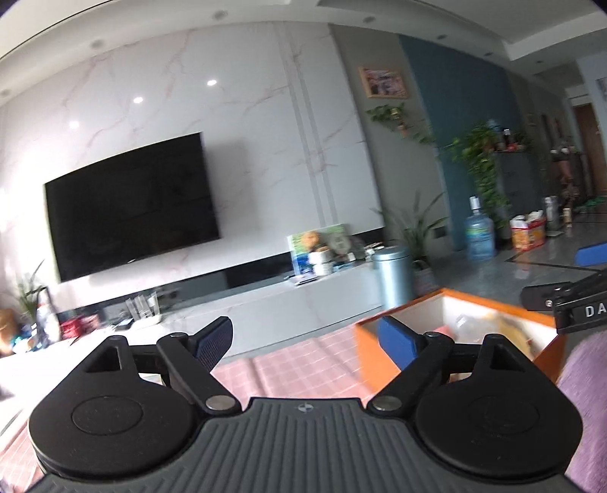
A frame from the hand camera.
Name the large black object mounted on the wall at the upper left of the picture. It is a flat-screen television.
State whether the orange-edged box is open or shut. Open
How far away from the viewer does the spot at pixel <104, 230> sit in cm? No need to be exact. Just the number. 148
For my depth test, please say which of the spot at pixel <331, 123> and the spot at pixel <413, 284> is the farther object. spot at pixel <331, 123>
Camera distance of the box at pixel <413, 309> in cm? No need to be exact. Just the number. 52
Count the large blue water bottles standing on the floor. There is one large blue water bottle.
